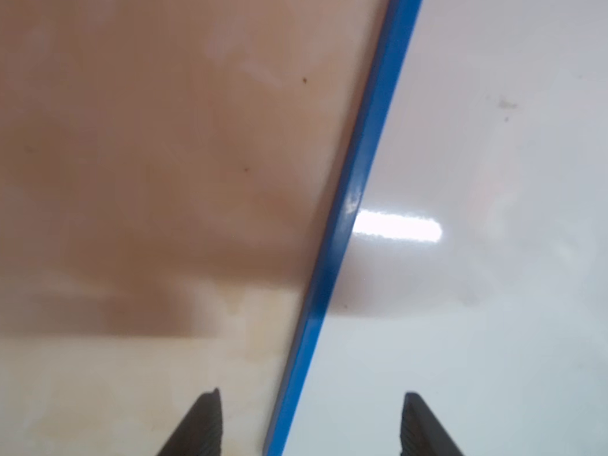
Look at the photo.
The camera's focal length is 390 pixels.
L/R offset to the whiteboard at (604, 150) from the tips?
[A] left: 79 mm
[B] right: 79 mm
B
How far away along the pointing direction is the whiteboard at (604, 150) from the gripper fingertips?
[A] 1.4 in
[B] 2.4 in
A
